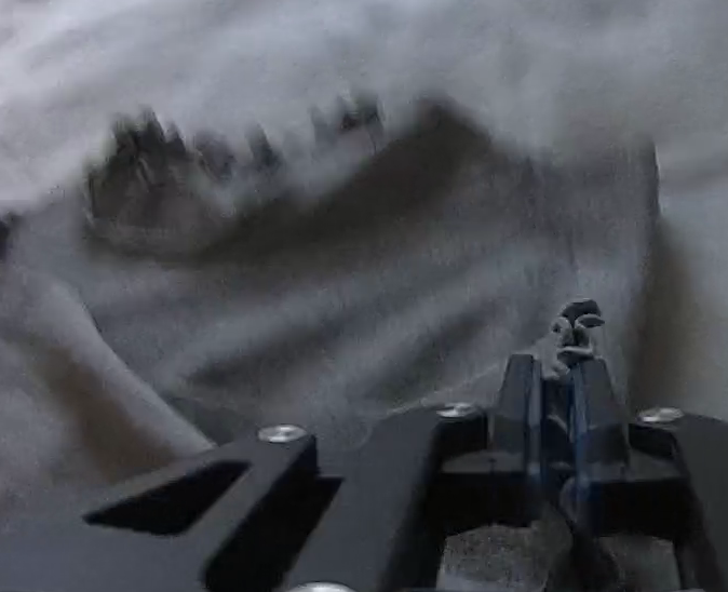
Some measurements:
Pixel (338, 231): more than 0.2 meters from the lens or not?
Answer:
yes
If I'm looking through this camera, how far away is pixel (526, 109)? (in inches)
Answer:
10.7 inches, roughly.
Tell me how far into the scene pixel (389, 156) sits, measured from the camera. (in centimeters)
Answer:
25.9 centimeters or so.
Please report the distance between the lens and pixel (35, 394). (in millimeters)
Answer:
Estimated at 269 millimeters.
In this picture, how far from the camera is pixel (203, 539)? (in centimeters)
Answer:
Somewhere near 7.2 centimeters.
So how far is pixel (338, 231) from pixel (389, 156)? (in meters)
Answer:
0.030 meters or so.
